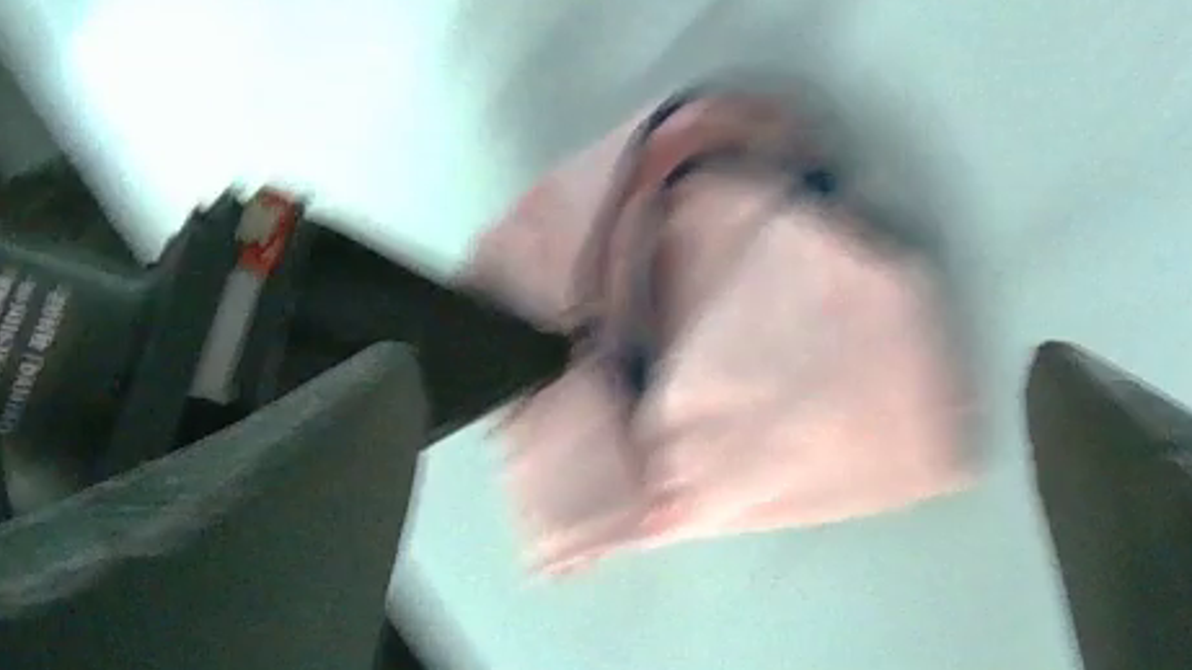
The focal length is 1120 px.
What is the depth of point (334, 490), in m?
0.115
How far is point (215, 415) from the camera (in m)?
0.222
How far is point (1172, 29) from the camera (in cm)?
23.1
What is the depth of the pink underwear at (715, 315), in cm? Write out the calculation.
Real size ≈ 11.4 cm
Opposite edges: (671, 99), (759, 530)
Size in the image = √((759 - 671)² + (530 - 99)²) = 440 px
Depth = focal length × real size / size in the image = 1120 × 11.4 / 440 = 29.0 cm
